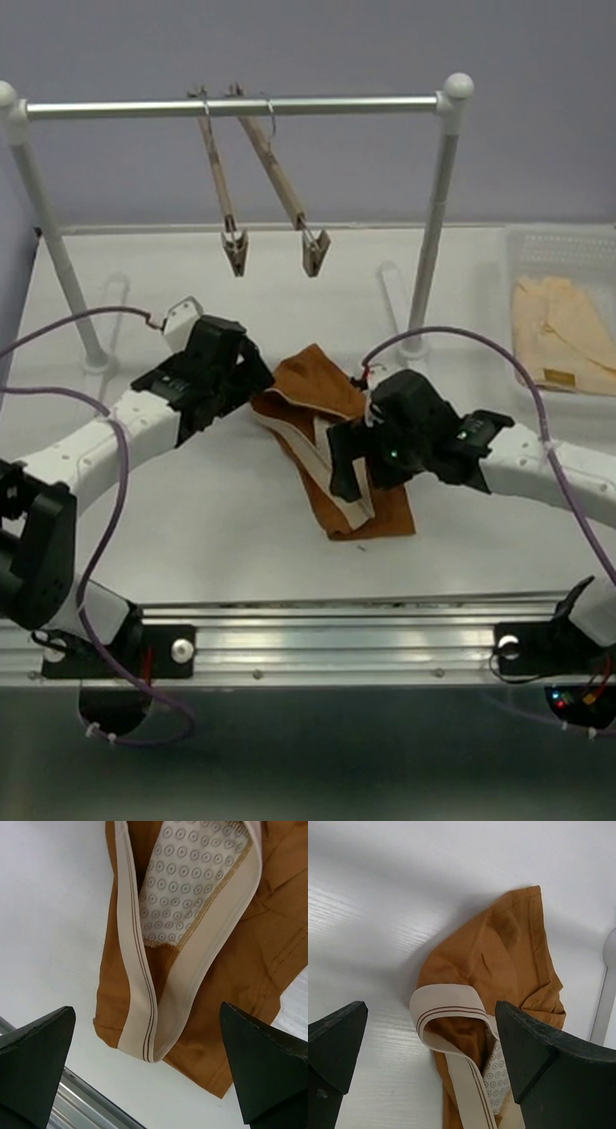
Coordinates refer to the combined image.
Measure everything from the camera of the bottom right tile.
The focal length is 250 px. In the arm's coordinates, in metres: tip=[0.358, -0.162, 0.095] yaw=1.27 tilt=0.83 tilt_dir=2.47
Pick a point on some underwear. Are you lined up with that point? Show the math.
Underwear: pixel (509, 943)
Spot straight below the gripper: (398, 985)
Offset right in the image ≈ 0.110 m
Offset up in the image ≈ 0.036 m
Image right, in the arm's axes = (cos(yaw), sin(yaw)) = (cos(1.27), sin(1.27)) = (0.296, 0.955)
Image up, in the arm's axes = (-sin(yaw), cos(yaw)) = (-0.955, 0.296)
Move = offset right · image right + offset up · image up = 0.110 · (0.296, 0.955) + 0.036 · (-0.955, 0.296) = (-0.002, 0.116) m
Target = tip + move = (0.358, -0.162) + (-0.002, 0.116) = (0.356, -0.046) m
Distance to move = √((-0.002)² + 0.116²) = 0.116 m
Lined up (within 0.02 m)? 0.116 ≥ 0.02, so no
